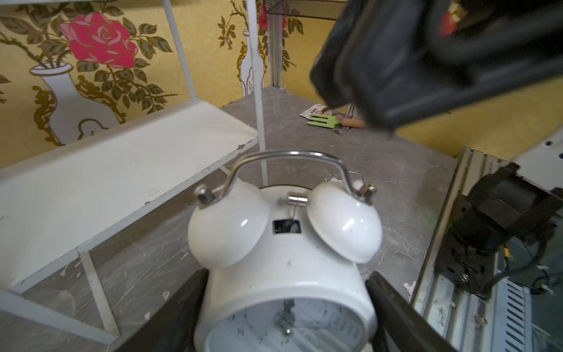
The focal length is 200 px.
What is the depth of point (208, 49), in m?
0.65
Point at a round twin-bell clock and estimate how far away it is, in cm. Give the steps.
Pixel: (280, 242)
Edge pixels: (191, 251), (376, 251)
Size in the image = 376 − 191 = 185 px
Actual size ≈ 7.1 cm
Depth = focal length × actual size ÷ size in the image = 200 × 7.1 ÷ 185 = 7.7 cm
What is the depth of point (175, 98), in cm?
63.4
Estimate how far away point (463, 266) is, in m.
0.31
